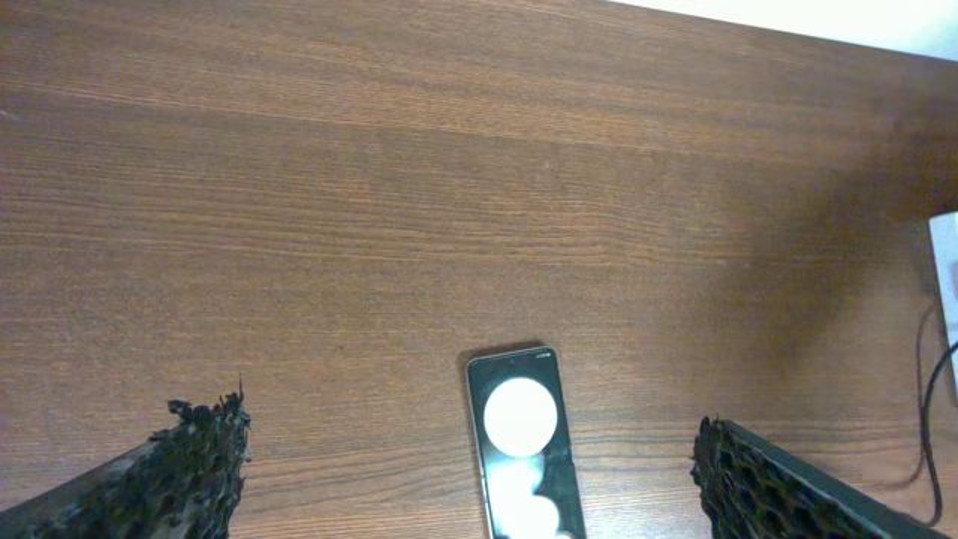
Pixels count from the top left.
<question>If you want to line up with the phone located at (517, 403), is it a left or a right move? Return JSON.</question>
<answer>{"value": "right"}</answer>
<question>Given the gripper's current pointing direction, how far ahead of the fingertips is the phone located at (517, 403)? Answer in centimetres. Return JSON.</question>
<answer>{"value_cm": 21.4}</answer>
